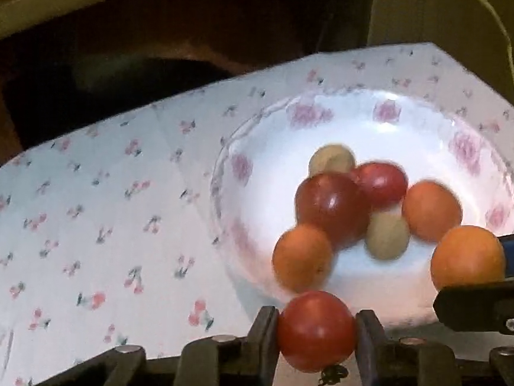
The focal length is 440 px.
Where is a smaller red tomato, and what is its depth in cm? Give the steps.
Location: (384, 183)
Opposite edges: (370, 162), (396, 203)
Apparent size = sqrt((396 - 370)^2 + (203 - 162)^2) = 49 px
Actual size: about 2.8 cm
Depth = focal length * actual size / apparent size = 440 * 2.8 / 49 = 25.1 cm
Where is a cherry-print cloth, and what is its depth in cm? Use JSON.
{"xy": [81, 250], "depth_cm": 24.7}
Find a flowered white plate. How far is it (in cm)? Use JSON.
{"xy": [262, 161], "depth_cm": 27.8}
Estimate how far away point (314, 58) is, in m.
0.372
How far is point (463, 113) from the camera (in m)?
0.345
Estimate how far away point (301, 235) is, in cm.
21.1
